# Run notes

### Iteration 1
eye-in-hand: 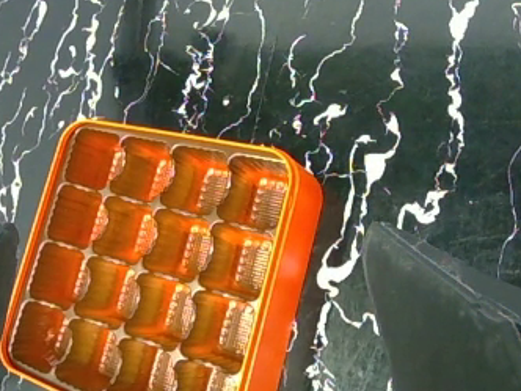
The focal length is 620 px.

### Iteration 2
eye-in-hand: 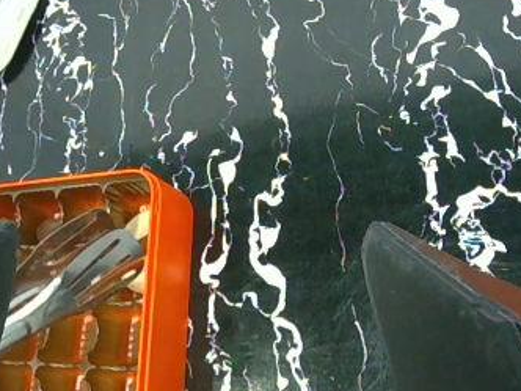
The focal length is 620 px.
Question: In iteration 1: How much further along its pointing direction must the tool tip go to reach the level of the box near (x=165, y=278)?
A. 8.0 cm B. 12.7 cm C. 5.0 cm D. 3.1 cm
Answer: B.

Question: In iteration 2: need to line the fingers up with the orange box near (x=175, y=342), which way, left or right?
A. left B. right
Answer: A.

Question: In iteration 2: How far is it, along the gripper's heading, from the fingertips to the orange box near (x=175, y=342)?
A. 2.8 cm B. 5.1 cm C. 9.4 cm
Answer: C.

